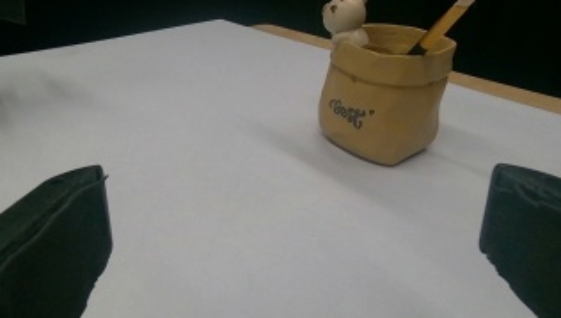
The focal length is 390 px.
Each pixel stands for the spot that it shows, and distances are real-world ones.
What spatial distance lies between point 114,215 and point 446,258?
182 millimetres

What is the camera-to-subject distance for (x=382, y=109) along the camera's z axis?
0.247 m

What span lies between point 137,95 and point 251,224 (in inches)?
8.90

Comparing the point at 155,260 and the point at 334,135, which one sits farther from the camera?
the point at 334,135

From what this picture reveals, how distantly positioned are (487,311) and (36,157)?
29.5 cm

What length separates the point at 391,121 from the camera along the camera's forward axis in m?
0.250

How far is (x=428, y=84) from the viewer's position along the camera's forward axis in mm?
242

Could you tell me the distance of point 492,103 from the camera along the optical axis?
367 millimetres

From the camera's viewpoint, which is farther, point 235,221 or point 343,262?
point 235,221

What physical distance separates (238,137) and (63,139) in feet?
0.458

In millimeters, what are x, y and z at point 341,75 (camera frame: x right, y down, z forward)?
(40, -56, 259)

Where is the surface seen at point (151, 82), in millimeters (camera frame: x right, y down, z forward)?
(-138, -82, 404)

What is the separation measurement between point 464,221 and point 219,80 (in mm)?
282

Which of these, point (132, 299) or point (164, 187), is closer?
point (132, 299)

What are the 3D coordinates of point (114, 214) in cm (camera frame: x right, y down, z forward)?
(-9.8, 3.2, 22.2)

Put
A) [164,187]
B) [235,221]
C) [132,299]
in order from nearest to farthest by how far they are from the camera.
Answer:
1. [132,299]
2. [235,221]
3. [164,187]

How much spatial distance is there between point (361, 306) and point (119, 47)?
0.485m

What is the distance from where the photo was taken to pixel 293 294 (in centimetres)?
17.8

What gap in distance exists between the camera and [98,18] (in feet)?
3.348

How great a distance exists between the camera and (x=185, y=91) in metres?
0.387

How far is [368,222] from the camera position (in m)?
0.220

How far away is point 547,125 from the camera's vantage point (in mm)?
331

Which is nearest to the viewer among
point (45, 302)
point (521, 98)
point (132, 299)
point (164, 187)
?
point (45, 302)
